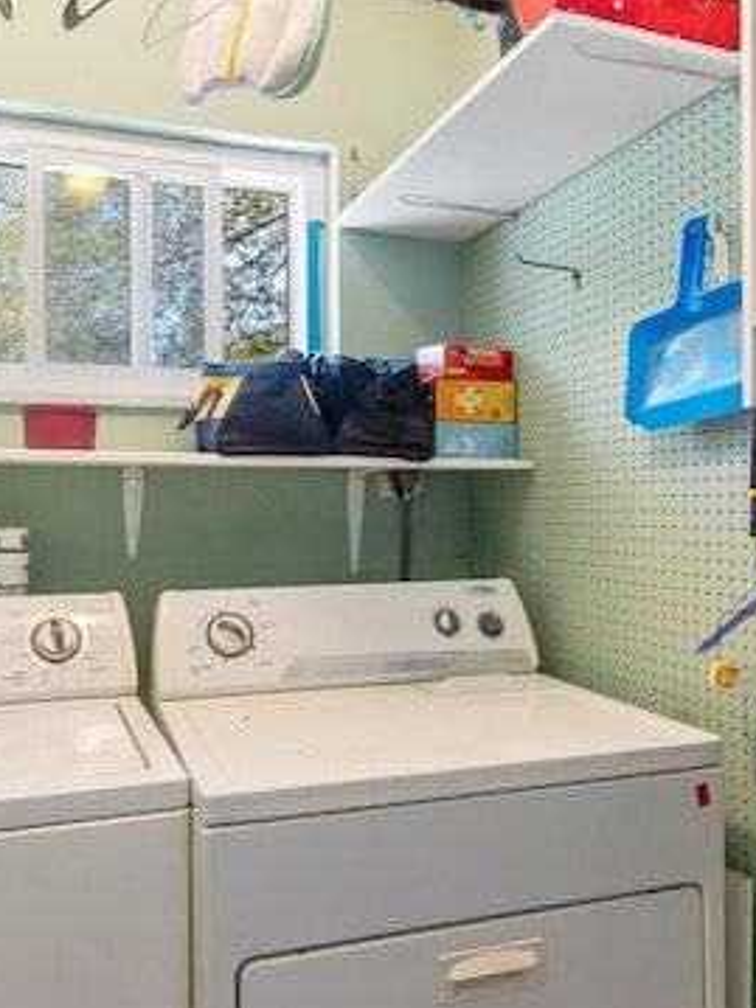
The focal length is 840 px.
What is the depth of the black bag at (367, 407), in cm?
187.3
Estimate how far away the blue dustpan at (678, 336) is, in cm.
143.9
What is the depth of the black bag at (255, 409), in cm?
179.0
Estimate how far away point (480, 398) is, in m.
1.98
